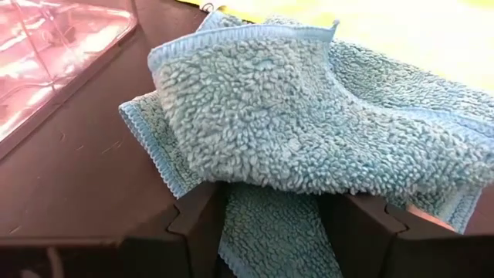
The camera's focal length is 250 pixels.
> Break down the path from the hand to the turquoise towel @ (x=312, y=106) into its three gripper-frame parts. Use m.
Right by 0.015 m; up by 0.035 m; back by 0.001 m.
